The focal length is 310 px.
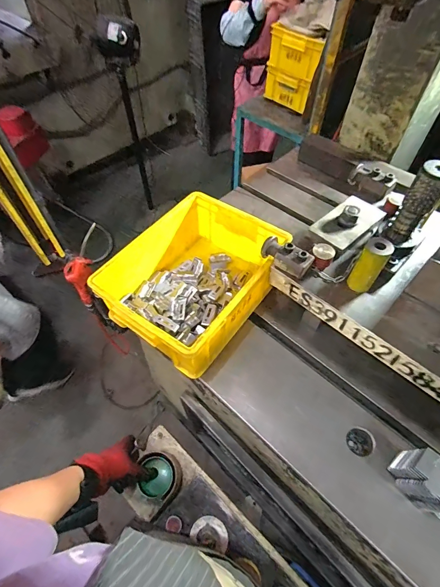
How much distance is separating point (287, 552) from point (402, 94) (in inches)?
56.16

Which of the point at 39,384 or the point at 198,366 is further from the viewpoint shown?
the point at 39,384

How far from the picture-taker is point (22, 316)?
1099 mm

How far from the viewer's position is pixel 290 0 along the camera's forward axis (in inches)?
49.13

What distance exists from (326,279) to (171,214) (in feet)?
1.173

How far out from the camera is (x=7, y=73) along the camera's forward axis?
5.913 feet

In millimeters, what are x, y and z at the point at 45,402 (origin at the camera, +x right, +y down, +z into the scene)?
(-890, 558, 1543)

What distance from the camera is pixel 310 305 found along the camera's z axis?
584mm

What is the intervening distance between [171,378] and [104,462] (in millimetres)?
832

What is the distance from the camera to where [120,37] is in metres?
1.504

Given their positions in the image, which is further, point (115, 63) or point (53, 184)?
point (53, 184)

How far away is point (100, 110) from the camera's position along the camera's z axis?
2.060 m

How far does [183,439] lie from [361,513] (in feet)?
3.343

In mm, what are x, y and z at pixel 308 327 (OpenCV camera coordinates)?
(188, 73, 673)

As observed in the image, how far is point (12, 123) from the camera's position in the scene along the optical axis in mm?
1506

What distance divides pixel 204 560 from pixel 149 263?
54.7 cm

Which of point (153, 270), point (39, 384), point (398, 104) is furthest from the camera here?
point (39, 384)

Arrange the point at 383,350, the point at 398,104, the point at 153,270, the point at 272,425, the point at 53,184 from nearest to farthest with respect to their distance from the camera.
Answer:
1. the point at 383,350
2. the point at 272,425
3. the point at 153,270
4. the point at 398,104
5. the point at 53,184

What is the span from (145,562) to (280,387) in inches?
15.84

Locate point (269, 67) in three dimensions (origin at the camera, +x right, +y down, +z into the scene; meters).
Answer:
(0.208, -0.952, 1.375)

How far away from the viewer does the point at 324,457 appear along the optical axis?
0.550 meters

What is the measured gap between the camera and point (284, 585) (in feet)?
1.697

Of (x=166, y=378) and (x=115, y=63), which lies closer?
(x=166, y=378)
